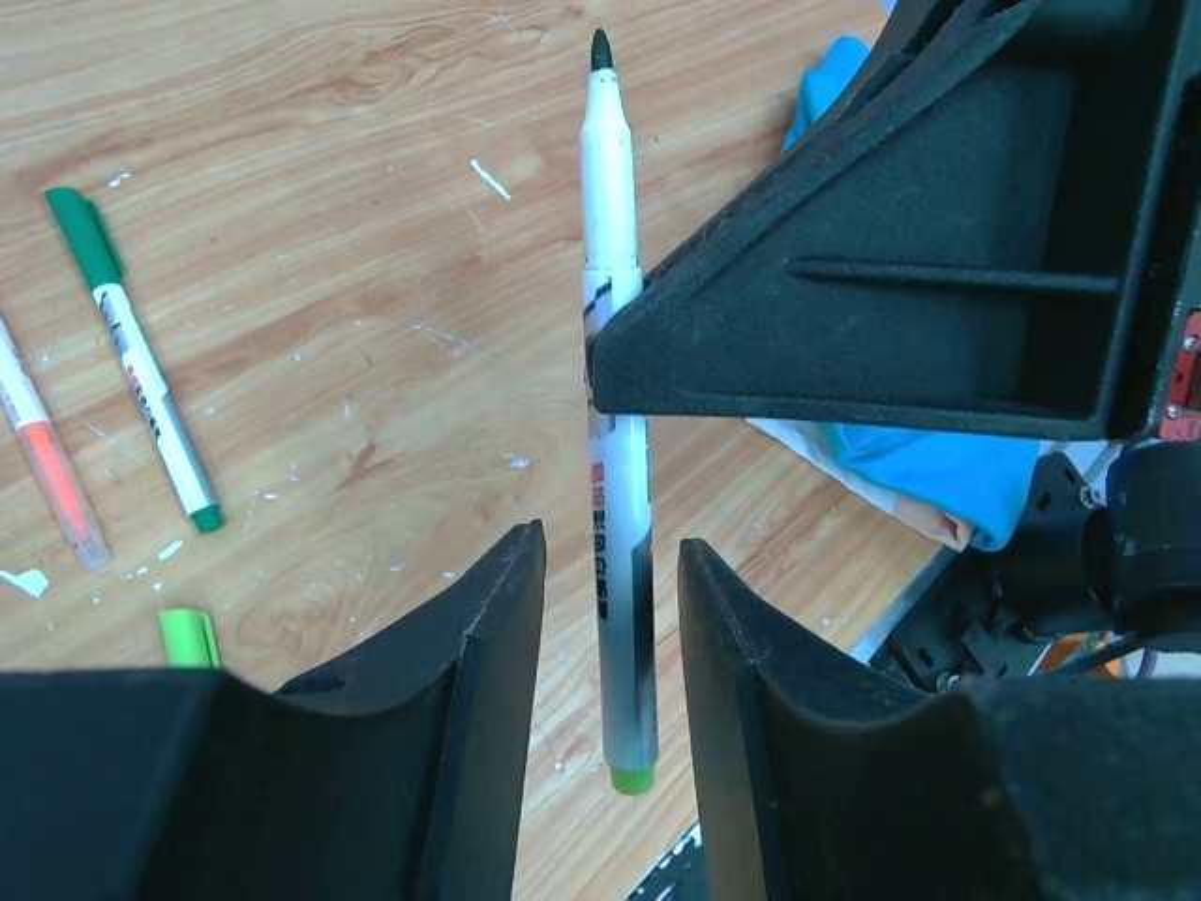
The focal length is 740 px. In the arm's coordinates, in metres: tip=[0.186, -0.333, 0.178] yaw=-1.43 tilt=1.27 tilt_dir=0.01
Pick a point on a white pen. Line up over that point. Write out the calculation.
White pen: at (620, 440)
Spot straight below the gripper: (608, 548)
Gap right in the picture ≈ -0.012 m
Gap up in the picture ≈ 0.009 m
Picture right, in the arm's axes = (cos(yaw), sin(yaw)) = (cos(-1.43), sin(-1.43)) = (0.140, -0.990)
Picture up, in the arm's axes = (-sin(yaw), cos(yaw)) = (0.990, 0.140)
Move = gap right × picture right + gap up × picture up = -0.012 × (0.140, -0.990) + 0.009 × (0.990, 0.140) = (0.007, 0.013) m
New position = tip + move = (0.186, -0.333) + (0.007, 0.013) = (0.193, -0.320) m
Length of the move = √(0.007² + 0.013²) = 0.015 m
Lined up already (within 0.02 m)? 0.015 < 0.02, so yes
